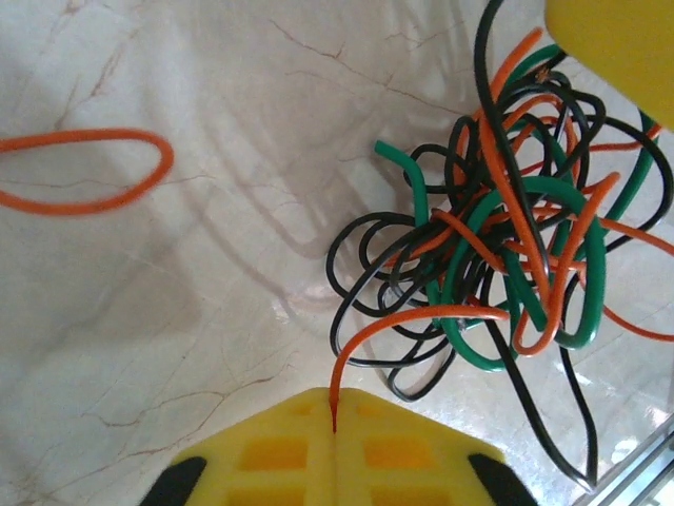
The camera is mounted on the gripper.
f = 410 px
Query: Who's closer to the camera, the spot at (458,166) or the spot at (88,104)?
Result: The spot at (88,104)
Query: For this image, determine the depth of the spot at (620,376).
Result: 20.7 centimeters
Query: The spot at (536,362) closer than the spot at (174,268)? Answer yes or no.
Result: No
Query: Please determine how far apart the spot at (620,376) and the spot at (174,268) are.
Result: 22.6 centimeters
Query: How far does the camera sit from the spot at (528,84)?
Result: 9.1 centimeters
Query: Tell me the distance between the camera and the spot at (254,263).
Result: 9.1 centimeters
